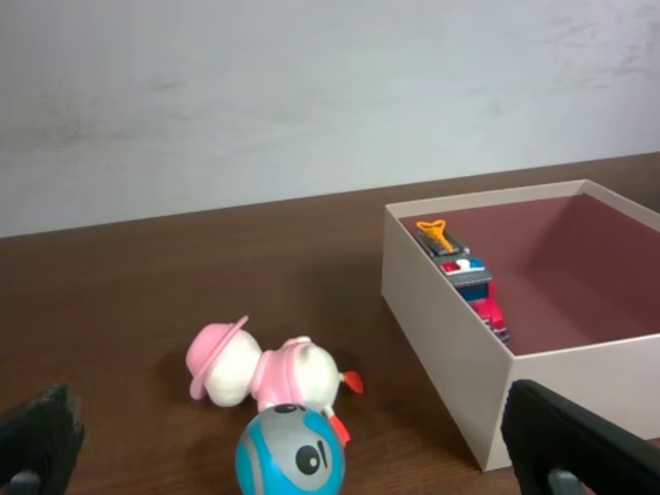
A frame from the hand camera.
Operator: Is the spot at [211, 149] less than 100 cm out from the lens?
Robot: yep
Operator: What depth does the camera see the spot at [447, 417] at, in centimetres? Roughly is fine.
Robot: 30 cm
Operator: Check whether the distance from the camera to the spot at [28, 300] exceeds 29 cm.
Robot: yep
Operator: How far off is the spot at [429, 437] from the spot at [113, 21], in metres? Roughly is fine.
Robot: 0.53 m
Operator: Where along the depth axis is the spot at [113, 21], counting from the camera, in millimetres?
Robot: 487 mm
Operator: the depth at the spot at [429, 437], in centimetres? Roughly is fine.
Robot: 29 cm
